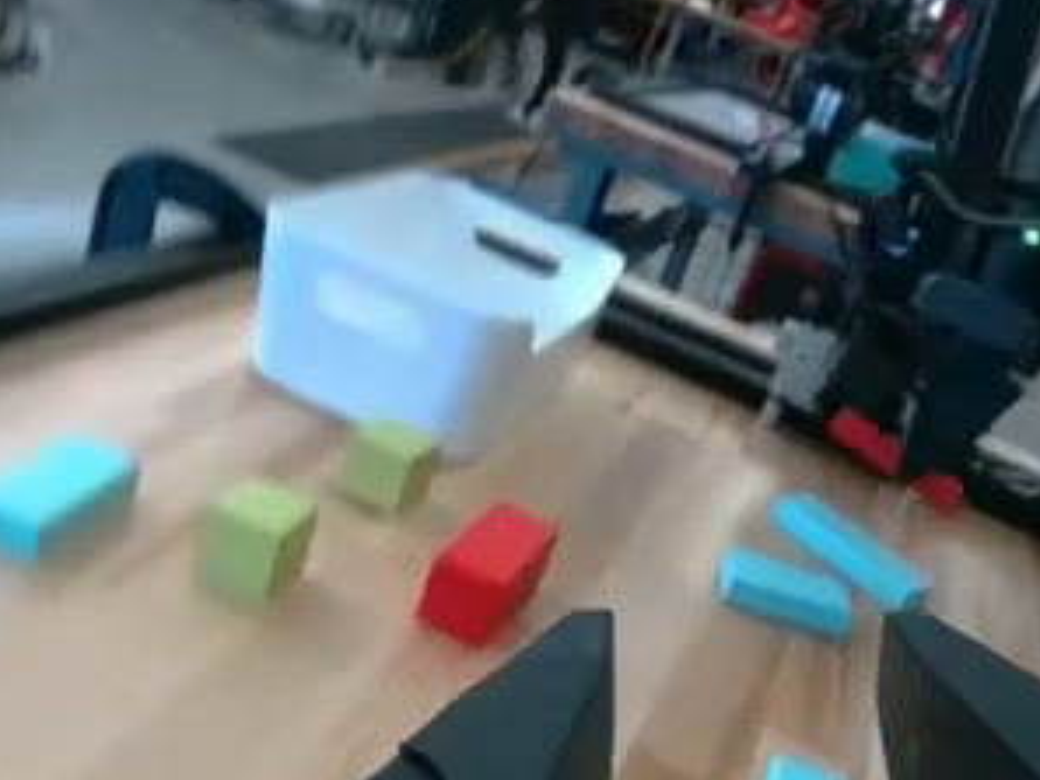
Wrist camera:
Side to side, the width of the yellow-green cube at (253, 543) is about 36 millimetres.
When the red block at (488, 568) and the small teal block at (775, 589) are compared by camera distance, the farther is the small teal block.
